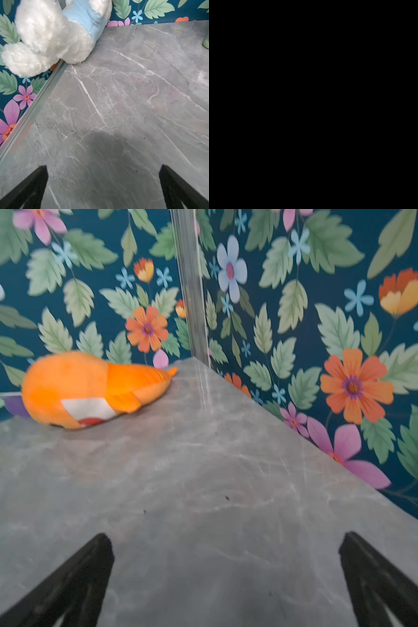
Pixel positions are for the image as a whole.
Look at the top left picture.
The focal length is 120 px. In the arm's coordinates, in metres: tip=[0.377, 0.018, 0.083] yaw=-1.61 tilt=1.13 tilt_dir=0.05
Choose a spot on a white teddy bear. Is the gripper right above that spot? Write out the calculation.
White teddy bear: at (52, 36)
Going straight down, the gripper lands at: (116, 182)
Gap right in the image: about -0.094 m
Gap up in the image: about 0.206 m
Image right, in the arm's axes = (cos(yaw), sin(yaw)) = (cos(-1.61), sin(-1.61)) = (-0.039, -0.999)
Image up, in the arm's axes = (-sin(yaw), cos(yaw)) = (0.999, -0.039)
Move = gap right * image right + gap up * image up = -0.094 * (-0.039, -0.999) + 0.206 * (0.999, -0.039) = (0.209, 0.086) m
Goal = tip + move = (0.377, 0.018) + (0.209, 0.086) = (0.586, 0.104) m
Length of the move = sqrt(0.209^2 + 0.086^2) = 0.226 m
Lined up (within 0.02 m)? 0.226 >= 0.02, so no
